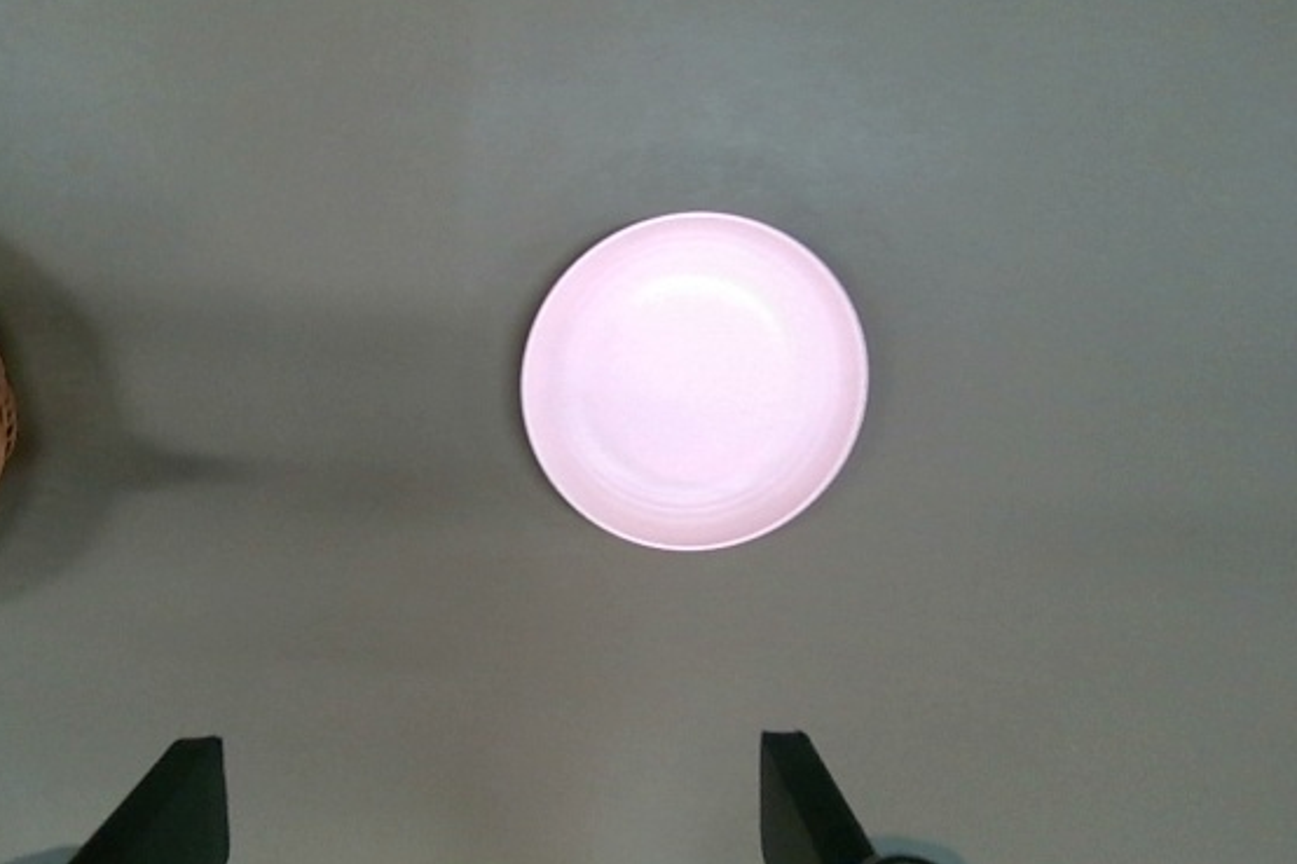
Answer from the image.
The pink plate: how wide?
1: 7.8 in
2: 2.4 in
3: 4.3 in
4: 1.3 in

1

